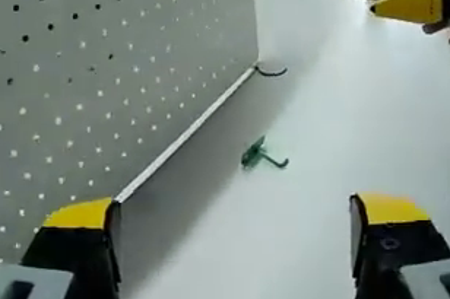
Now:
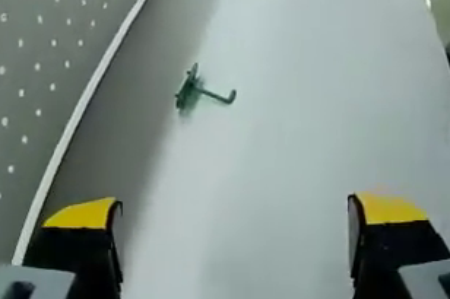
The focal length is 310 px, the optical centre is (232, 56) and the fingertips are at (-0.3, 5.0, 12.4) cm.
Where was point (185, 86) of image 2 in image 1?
[251, 150]
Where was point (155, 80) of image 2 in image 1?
[229, 146]
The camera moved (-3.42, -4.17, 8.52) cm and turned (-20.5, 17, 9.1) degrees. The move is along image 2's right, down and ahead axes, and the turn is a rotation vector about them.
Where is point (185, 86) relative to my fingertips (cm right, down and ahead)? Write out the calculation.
In image 1: (251, 150)
Lens distortion: small
Without the rotation = (251, 150) rotated by (20.5, -17, -9.1) degrees = (164, 40)
Parallax in y = 40 − 86 = -46 px
Pixels from centre = 40 − 56 = -16 px
Depth = (focal length × move down − pixels from centre × move ahead) / parallax = (310 × (-4.17) − (-16) × 8.52) / (-46) = (-1292.7 − (-136.32)) / (-46) = -1156.38 / (-46) = 25.1 cm
Right of the camera = (x − centre x) × depth / focal length = (185 − 232) × 25.1 / 310 = -3.8 cm
Down from the camera = (y − centre y) × depth / focal length = (86 − 56) × 25.1 / 310 = 2.4 cm
Offset = (right, down, depth) − fingertips = (-3.8, 2.4, 25.1) − (-0.3, 5.0, 12.4) = (-3.5, -2.6, 12.7) cm
If I closed now, would that point be between the fingertips? no
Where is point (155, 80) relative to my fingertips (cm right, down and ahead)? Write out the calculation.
In image 1: (229, 146)
Lens distortion: small
Without the rotation = (229, 146) rotated by (20.5, -17, -9.1) degrees = (141, 40)
Parallax in y = 40 − 80 = -40 px
Pixels from centre = 40 − 56 = -16 px
Depth = (focal length × move down − pixels from centre × move ahead) / parallax = (310 × (-4.17) − (-16) × 8.52) / (-40) = (-1292.7 − (-136.32)) / (-40) = -1156.38 / (-40) = 28.9 cm
Right of the camera ≈ -7.4 cm
Down from the camera ≈ 2.3 cm
Offset = (right, down, depth) − fingertips = (-7.4, 2.3, 28.9) − (-0.3, 5.0, 12.4) = (-7.1, -2.7, 16.5) cm
If I closed now, would that point be between the fingertips? no
